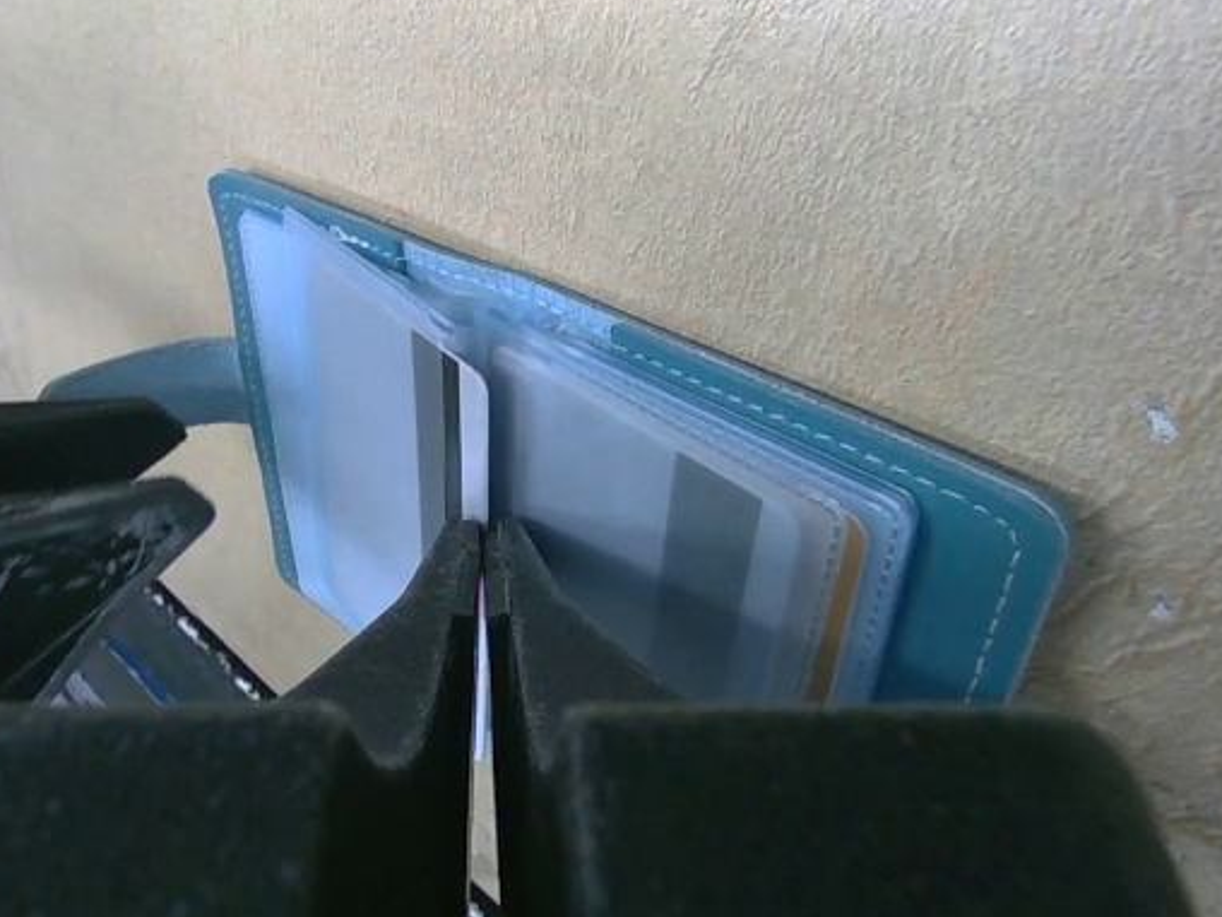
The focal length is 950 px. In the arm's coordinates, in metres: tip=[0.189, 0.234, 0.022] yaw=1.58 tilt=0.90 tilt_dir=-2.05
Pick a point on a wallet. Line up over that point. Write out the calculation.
Wallet: pixel (780, 545)
Going straight down, the gripper lands at: (541, 505)
Offset right in the picture ≈ 0.047 m
Offset up in the picture ≈ 0.021 m, ignoring height (the point only appears below the landing spot because of the viewpoint)
Picture right, in the arm's axes = (cos(yaw), sin(yaw)) = (cos(1.58), sin(1.58)) = (-0.009, 1.000)
Picture up, in the arm's axes = (-sin(yaw), cos(yaw)) = (-1.000, -0.009)
Move = offset right · picture right + offset up · picture up = 0.047 · (-0.009, 1.000) + 0.021 · (-1.000, -0.009) = (-0.021, 0.047) m
Target = tip + move = (0.189, 0.234) + (-0.021, 0.047) = (0.168, 0.281) m
Length of the move = √((-0.021)² + 0.047²) = 0.051 m
Lined up to begin with (within 0.02 m)? 0.051 ≥ 0.02, so no
